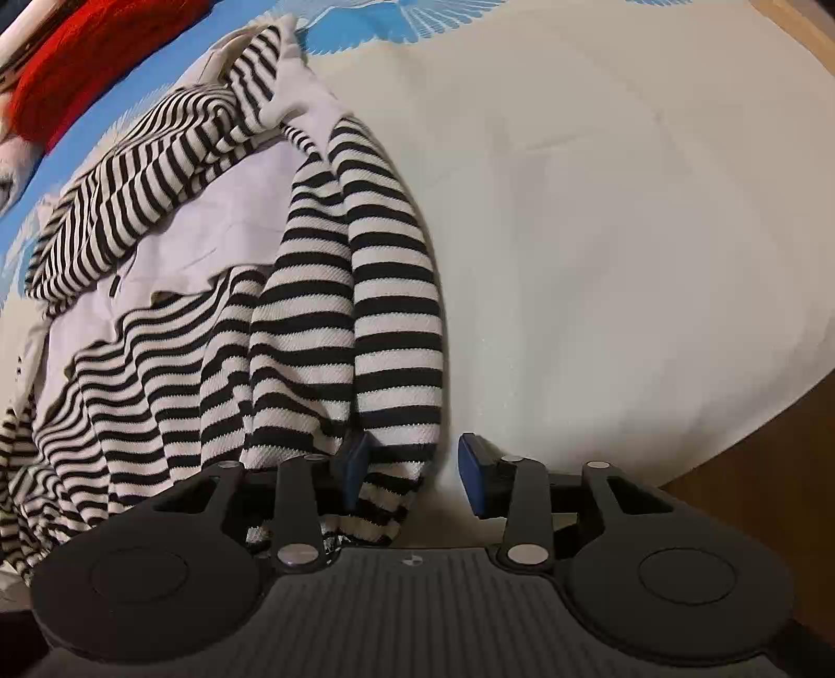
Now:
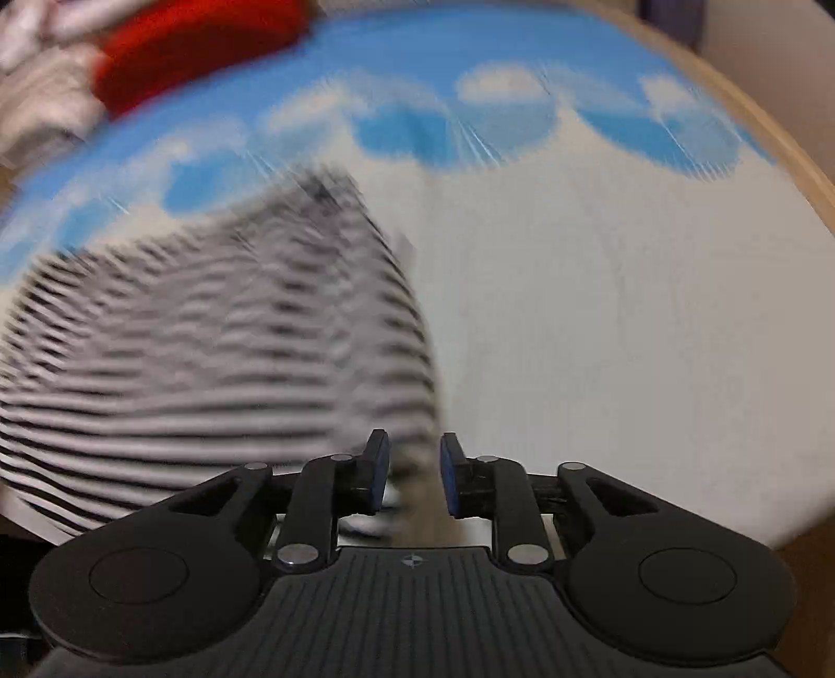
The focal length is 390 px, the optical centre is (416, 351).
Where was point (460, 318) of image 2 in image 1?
[492, 153]
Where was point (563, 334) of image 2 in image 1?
[610, 146]
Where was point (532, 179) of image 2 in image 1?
[511, 26]
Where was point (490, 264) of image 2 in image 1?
[502, 99]
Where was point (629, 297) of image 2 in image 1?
[659, 107]
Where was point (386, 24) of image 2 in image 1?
out of view
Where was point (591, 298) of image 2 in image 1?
[622, 111]
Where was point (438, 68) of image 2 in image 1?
out of view
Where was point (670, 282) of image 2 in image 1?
[691, 91]
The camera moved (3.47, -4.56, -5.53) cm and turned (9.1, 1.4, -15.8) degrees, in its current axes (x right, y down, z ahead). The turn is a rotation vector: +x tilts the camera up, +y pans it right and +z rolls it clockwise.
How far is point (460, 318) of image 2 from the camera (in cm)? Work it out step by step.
In image 1: (492, 153)
Lens distortion: too large to triangulate
Estimated depth ~ 28.6 cm
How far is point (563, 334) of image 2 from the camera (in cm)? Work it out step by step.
In image 1: (610, 146)
Lens distortion: too large to triangulate
Estimated depth ~ 27.1 cm
